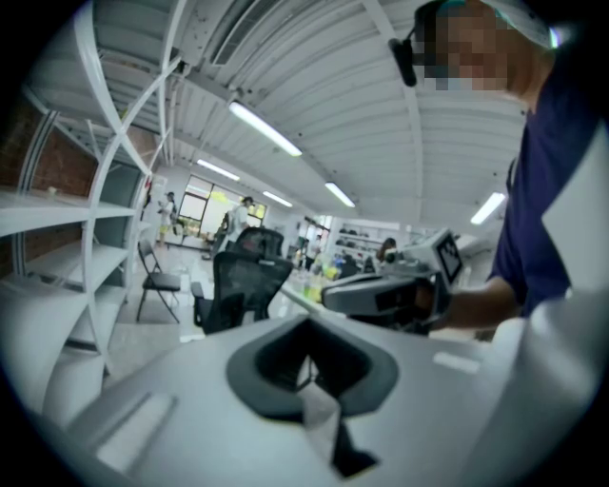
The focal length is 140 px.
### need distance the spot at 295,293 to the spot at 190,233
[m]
4.86 m

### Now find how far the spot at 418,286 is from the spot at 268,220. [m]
4.42 m

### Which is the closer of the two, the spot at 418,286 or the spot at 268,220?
the spot at 418,286

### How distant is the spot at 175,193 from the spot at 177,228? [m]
1.12 m

